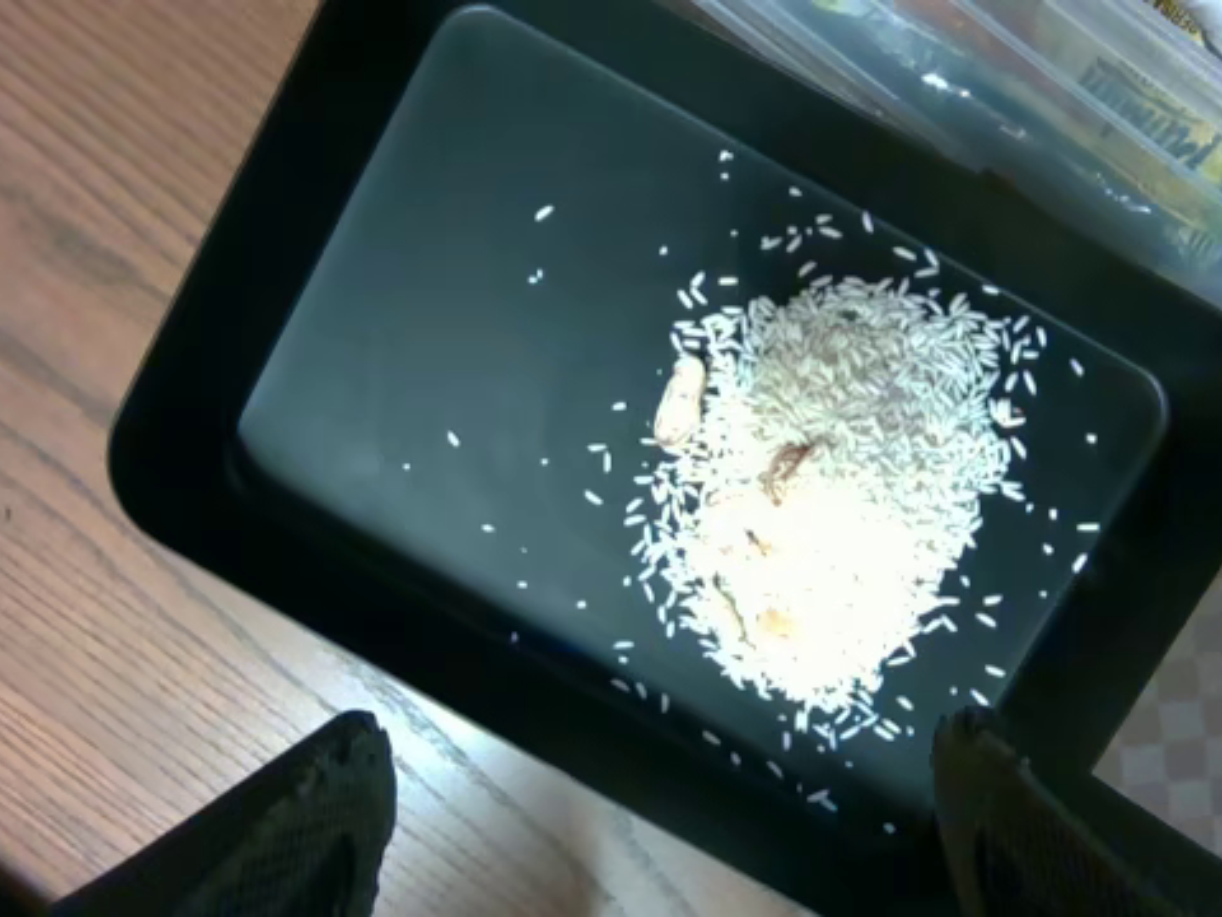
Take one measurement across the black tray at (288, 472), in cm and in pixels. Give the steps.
Physical span ≈ 27.1 cm
Opposite edges: (240, 178), (1144, 680)
Apparent span = sqrt((1144 - 240)^2 + (680 - 178)^2) = 1034 px
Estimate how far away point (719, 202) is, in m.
0.245
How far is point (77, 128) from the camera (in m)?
0.256
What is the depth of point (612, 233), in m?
0.247
